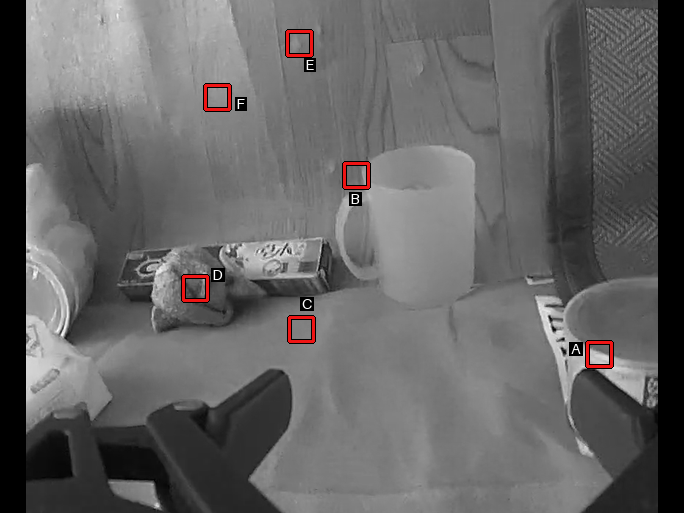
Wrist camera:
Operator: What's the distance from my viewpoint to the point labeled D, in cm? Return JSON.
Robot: {"value_cm": 38.4}
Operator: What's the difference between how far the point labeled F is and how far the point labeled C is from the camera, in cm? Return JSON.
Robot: {"value_cm": 8.6}
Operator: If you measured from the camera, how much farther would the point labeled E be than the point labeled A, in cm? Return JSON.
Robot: {"value_cm": 22.4}
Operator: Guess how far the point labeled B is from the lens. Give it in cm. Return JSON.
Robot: {"value_cm": 45.4}
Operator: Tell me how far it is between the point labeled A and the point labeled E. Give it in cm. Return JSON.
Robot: {"value_cm": 33.6}
